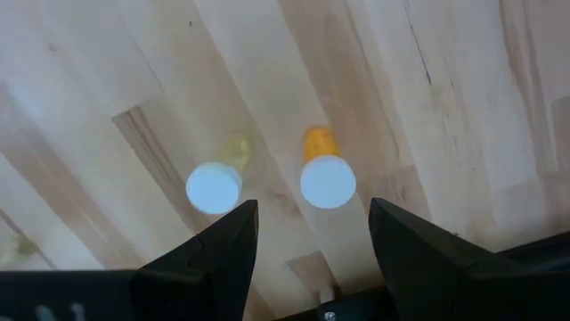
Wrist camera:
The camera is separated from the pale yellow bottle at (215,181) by 13.7 cm.
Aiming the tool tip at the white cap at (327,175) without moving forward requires 0.8 cm right and 0.2 cm up.
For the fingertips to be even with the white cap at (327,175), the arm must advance 3.0 cm.
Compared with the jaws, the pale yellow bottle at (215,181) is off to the left.
